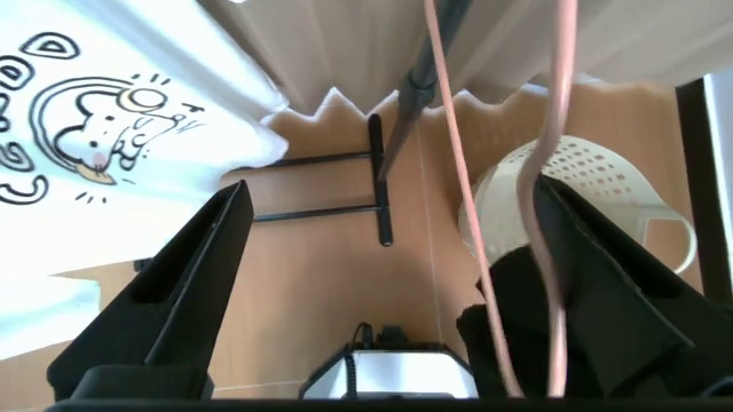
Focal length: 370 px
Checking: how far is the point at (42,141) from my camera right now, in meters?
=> It's roughly 0.344 meters from the lens.
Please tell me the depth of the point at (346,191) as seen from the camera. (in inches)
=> It's about 46.5 inches away.
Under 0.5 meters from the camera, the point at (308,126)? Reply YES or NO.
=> NO
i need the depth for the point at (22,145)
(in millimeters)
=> Somewhere near 321 millimeters.
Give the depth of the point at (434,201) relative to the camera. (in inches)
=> Roughly 46.2 inches.
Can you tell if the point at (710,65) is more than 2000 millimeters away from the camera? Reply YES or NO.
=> NO
